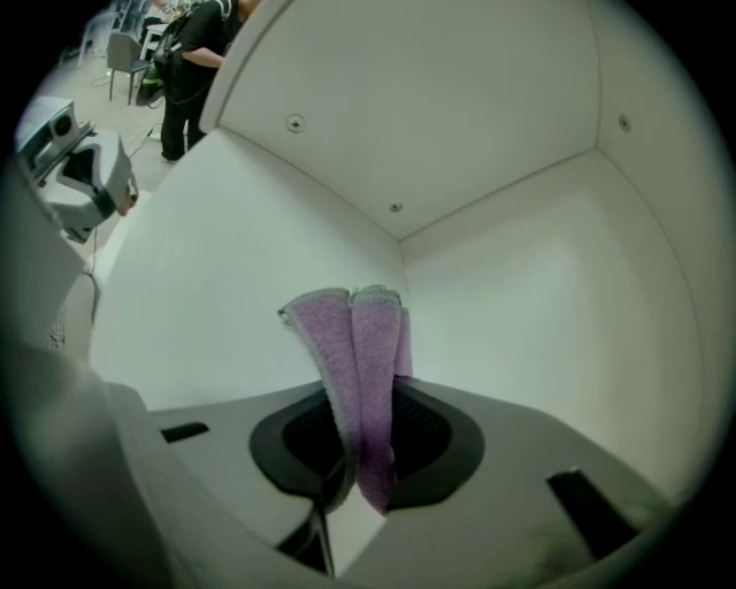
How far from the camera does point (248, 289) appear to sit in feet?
0.293

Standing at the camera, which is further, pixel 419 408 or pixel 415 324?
pixel 415 324

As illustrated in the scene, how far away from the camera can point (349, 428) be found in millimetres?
76

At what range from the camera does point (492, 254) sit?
0.522 ft

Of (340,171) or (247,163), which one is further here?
(340,171)

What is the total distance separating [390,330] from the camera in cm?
9.6

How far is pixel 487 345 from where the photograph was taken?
146 mm

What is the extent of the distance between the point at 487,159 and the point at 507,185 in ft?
0.173

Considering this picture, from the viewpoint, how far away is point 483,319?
0.154 m

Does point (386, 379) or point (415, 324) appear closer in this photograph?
point (386, 379)

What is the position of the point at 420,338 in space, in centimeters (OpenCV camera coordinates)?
(6.2, 5.6, 19.8)

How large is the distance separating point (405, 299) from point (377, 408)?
0.487ft

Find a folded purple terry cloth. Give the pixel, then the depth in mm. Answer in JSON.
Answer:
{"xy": [359, 344], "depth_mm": 87}

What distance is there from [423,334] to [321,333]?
14.7cm

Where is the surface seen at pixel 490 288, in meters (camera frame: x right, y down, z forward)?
(0.125, -0.004, 0.155)

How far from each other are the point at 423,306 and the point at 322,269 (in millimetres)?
130

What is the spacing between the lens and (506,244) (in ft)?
0.491

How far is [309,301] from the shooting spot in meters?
0.087
